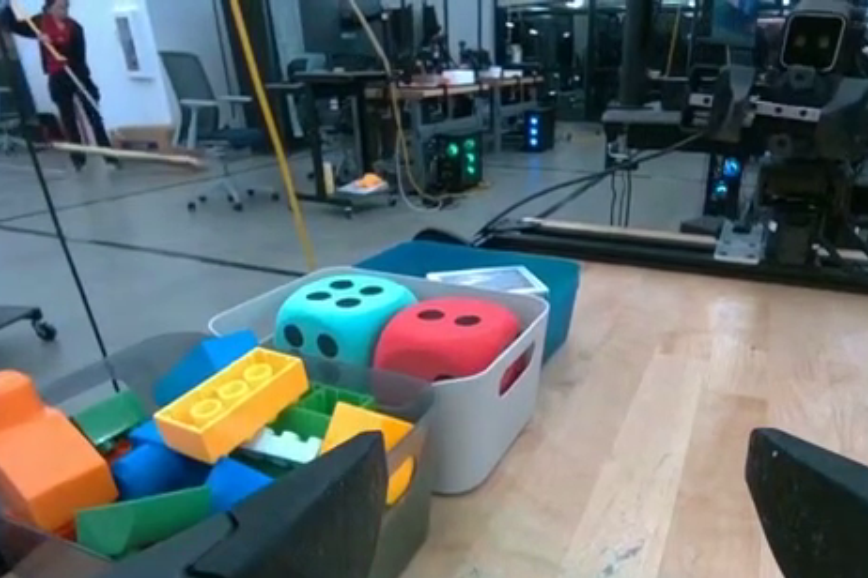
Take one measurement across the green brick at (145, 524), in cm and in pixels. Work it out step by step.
True span ≈ 5.1 cm
Endpoints: (78, 537), (209, 512)
Span in the image = √((209 − 78)² + (537 − 512)²) = 133 px
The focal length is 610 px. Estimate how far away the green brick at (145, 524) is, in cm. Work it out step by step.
Distance = focal length × true span / span in the image = 610 × 5.1 / 133 = 23.4 cm
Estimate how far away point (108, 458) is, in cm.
29.0
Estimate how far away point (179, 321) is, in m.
2.699
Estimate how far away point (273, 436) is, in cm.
29.7
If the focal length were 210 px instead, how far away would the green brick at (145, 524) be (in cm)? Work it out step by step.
Distance = focal length × true span / span in the image = 210 × 5.1 / 133 = 8.1 cm
